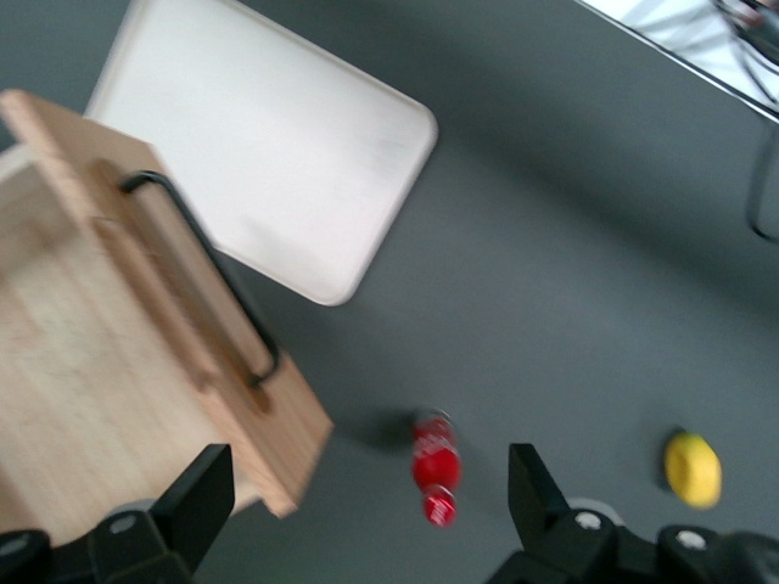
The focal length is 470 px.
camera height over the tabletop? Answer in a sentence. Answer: The lens's height over the tabletop is 22.9 in.
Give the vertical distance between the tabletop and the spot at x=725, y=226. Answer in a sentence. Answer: Relative to the tabletop, the height of the spot at x=725, y=226 is 0.0 in.
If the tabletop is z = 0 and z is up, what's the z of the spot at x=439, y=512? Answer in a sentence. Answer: Measured up from the tabletop, the spot at x=439, y=512 is at 7.5 in.
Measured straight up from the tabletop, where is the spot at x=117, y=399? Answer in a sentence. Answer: Relative to the tabletop, the height of the spot at x=117, y=399 is 8.0 in.
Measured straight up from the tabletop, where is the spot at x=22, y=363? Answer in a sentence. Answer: The spot at x=22, y=363 is 7.9 in above the tabletop.
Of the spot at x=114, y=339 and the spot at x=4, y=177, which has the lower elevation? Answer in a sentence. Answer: Of the spot at x=114, y=339 and the spot at x=4, y=177, the spot at x=114, y=339 is lower.
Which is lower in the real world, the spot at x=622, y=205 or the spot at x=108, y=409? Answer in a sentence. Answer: The one that's lower is the spot at x=622, y=205.
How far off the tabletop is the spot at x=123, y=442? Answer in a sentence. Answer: Measured up from the tabletop, the spot at x=123, y=442 is at 8.0 in.
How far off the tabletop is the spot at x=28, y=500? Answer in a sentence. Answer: The spot at x=28, y=500 is 8.0 in above the tabletop.
